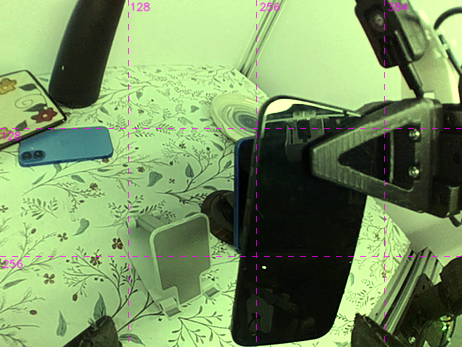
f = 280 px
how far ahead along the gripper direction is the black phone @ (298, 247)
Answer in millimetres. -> about 58 millimeters
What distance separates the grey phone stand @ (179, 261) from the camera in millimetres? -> about 260 millimeters
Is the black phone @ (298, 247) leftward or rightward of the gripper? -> right
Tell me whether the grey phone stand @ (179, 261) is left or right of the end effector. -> left
